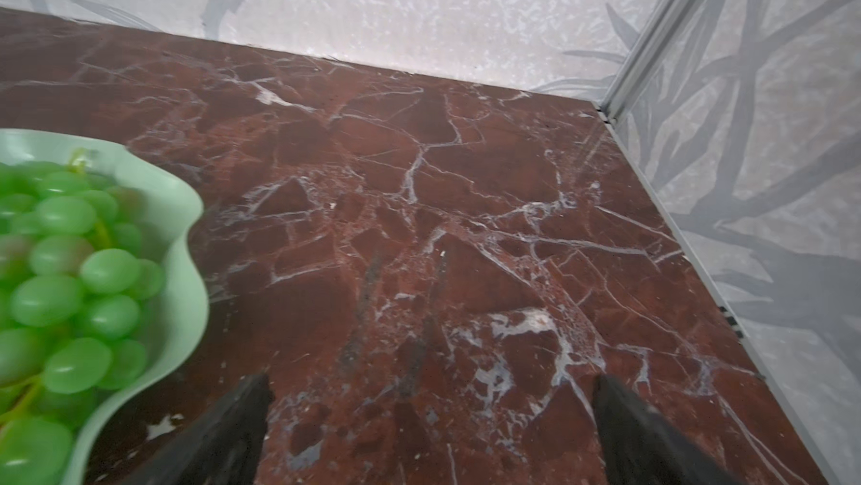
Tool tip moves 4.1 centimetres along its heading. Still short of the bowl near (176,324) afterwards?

yes

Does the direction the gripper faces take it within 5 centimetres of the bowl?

no

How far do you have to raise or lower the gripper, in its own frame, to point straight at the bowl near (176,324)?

down 3.0 centimetres

